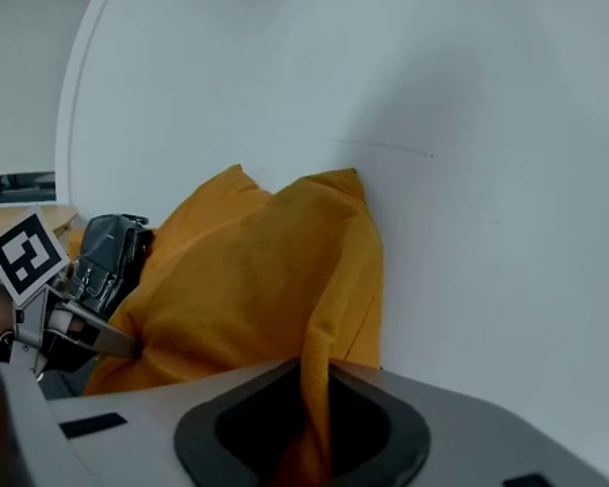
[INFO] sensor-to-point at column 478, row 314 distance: 170 millimeters
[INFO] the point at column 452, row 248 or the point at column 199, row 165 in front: The point at column 452, row 248
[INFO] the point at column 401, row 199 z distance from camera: 256 millimeters
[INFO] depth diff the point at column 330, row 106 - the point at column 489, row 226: 207 millimeters
